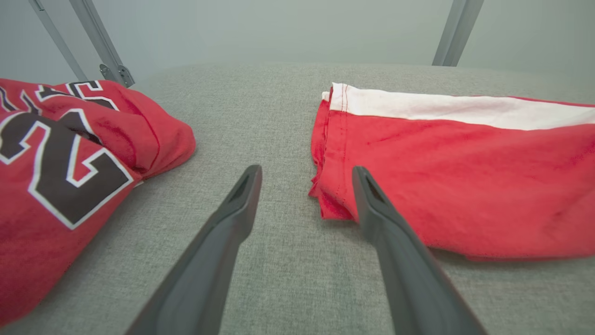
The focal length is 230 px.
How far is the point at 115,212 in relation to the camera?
16.6cm

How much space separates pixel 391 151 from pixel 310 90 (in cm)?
13.9

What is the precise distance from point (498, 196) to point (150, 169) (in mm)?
241

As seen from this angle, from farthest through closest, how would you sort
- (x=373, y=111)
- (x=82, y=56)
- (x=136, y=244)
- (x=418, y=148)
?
1. (x=82, y=56)
2. (x=373, y=111)
3. (x=418, y=148)
4. (x=136, y=244)

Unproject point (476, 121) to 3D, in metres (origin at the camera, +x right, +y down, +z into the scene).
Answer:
(0.164, -0.037, 0.203)

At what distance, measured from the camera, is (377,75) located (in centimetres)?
31.3

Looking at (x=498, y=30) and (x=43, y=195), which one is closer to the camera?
(x=43, y=195)

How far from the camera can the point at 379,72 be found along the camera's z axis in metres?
0.322

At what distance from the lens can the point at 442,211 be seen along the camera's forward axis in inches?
5.08

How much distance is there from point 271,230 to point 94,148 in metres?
0.121

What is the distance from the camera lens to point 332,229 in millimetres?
150

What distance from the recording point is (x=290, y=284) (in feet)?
0.428

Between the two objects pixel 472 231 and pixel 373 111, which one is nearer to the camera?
pixel 472 231

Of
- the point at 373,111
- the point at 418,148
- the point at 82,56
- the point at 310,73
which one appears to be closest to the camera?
the point at 418,148

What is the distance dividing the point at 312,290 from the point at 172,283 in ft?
0.302

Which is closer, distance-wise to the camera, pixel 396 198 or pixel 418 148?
pixel 396 198

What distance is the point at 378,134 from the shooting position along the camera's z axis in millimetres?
198

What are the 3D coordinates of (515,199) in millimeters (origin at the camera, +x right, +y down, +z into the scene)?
(134, 23, 134)

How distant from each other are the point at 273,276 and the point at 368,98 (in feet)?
0.579

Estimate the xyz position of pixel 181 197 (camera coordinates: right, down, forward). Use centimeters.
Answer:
(-8.9, 2.8, 17.3)

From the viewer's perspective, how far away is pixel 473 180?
157mm

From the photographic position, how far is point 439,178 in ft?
0.522

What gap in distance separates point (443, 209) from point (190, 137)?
0.194 metres
